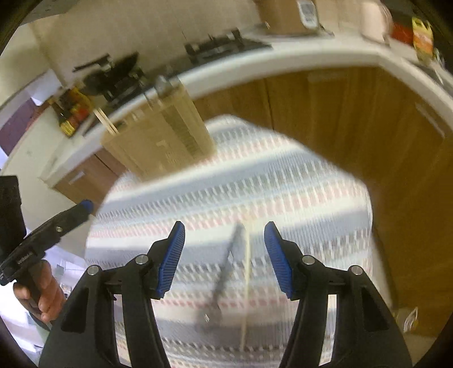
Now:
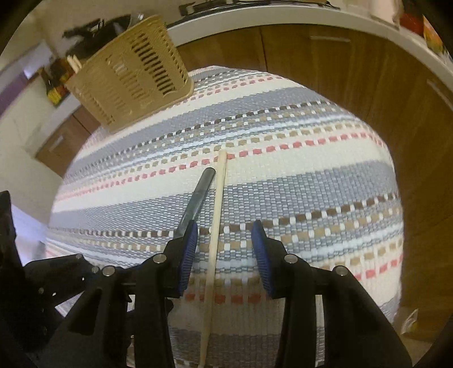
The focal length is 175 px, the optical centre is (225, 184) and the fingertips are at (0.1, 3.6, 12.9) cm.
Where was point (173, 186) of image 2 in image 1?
[210, 239]
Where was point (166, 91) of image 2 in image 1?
[193, 151]
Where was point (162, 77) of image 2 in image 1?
[189, 141]
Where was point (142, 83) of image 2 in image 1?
[171, 145]
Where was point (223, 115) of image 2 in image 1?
[243, 176]
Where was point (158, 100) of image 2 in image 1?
[186, 158]
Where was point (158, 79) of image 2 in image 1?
[185, 142]
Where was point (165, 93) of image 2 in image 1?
[192, 153]
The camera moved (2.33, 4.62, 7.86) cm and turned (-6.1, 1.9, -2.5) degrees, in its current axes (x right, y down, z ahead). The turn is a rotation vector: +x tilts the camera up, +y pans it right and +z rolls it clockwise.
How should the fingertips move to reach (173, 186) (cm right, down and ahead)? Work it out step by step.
In image 1: (210, 239)
Lens distortion: small
With the camera's turn undone = (210, 239) rotated by (6.1, -1.9, 2.5) degrees = (203, 218)
Shift in y = 218 − 186 = 32 px
Pixels from centre = 218 − 184 = 34 px
Depth = (focal length × move down − pixels from centre × move ahead) / shift = (175 × 4.62 − 34 × 7.86) / 32 = (808.5 − 267.24) / 32 = 541.26 / 32 = 16.9 cm
Right of the camera ≈ -5.3 cm
Down from the camera ≈ 0.3 cm
From the fingertips = (right, down, depth) − fingertips = (-5.3, 0.3, 16.9) − (0.1, 3.6, 12.9) = (-5.4, -3.3, 4.0) cm
Between the fingers? no
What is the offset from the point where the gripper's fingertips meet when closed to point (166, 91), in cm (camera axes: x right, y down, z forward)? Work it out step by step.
In image 1: (193, 151)
Lens distortion: too large to triangulate
Depth by eye ≈ 23.2 cm
Right of the camera ≈ -9.2 cm
Down from the camera ≈ -14.4 cm
From the fingertips = (right, down, depth) − fingertips = (-9.2, -14.4, 23.2) − (0.1, 3.6, 12.9) = (-9.3, -18.0, 10.3) cm
Between the fingers? no
